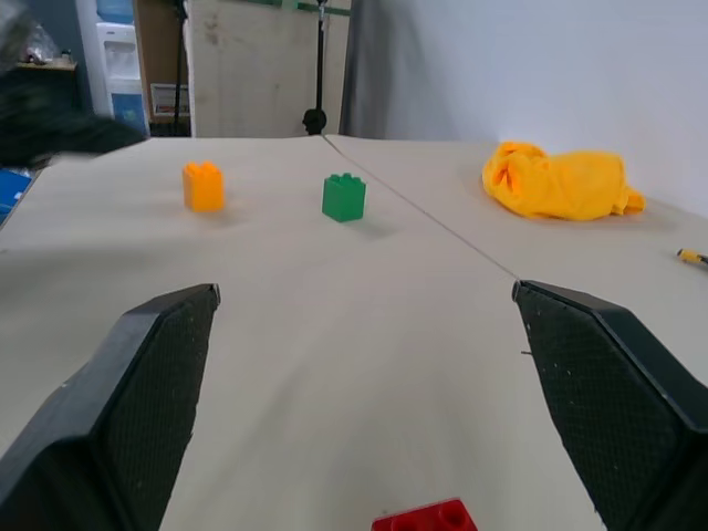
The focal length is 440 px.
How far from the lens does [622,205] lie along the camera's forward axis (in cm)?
54.0

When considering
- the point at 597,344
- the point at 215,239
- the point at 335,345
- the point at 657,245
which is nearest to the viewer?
the point at 597,344

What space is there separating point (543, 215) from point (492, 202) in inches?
2.49

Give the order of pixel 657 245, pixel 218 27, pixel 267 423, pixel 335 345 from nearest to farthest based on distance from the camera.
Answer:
pixel 267 423, pixel 335 345, pixel 657 245, pixel 218 27

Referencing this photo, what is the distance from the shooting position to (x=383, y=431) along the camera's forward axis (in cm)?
21.0

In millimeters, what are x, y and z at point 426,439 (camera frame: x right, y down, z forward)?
(38, 84, 208)

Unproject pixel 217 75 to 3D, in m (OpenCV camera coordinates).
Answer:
(-0.341, -0.497, 1.151)

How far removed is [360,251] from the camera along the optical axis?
0.387 meters

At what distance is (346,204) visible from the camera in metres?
0.440

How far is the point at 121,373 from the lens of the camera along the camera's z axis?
0.062 m

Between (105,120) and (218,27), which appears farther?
(218,27)

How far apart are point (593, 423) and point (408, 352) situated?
0.640 ft

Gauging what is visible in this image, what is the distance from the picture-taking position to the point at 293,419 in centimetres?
21.2

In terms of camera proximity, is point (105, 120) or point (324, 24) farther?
point (324, 24)

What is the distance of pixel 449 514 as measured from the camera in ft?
0.443

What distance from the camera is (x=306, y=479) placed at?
18.3 centimetres

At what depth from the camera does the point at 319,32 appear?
3.843ft

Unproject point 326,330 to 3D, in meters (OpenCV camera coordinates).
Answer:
(-0.013, 0.042, 0.278)

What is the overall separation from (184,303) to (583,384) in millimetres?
74

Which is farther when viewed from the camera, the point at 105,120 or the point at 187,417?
the point at 105,120

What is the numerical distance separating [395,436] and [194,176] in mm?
313

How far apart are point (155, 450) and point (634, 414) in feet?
0.239

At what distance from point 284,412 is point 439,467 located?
3.04 inches
